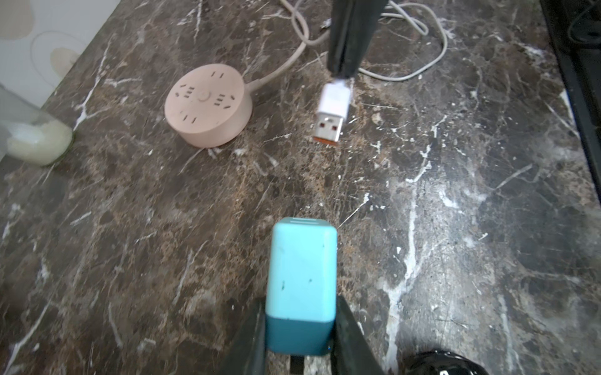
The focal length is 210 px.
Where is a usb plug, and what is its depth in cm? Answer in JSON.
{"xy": [332, 110], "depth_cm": 10.0}
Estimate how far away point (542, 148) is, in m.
0.20
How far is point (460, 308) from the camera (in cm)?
16.8
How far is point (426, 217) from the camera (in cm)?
19.7
